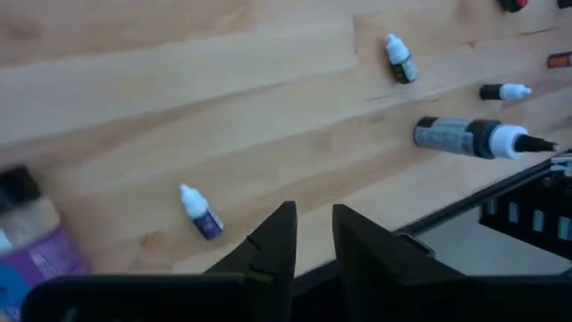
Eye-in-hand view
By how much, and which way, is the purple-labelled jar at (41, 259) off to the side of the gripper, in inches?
The off-center distance of the purple-labelled jar at (41, 259) from the gripper centerline is 6.1 inches left.
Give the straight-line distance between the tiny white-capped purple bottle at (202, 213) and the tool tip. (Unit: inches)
Distance from the claw tips to the tiny white-capped purple bottle at (202, 213) is estimated at 5.5 inches.
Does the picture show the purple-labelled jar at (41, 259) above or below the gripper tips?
In the picture, the purple-labelled jar at (41, 259) is below the gripper tips.
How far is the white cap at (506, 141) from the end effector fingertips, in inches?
The Euclidean distance from the gripper fingertips to the white cap at (506, 141) is 8.2 inches.
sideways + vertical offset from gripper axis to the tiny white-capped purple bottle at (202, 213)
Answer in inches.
The sideways and vertical offset from the gripper's axis to the tiny white-capped purple bottle at (202, 213) is 3.1 inches left and 2.3 inches down.
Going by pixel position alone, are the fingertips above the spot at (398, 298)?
Yes.
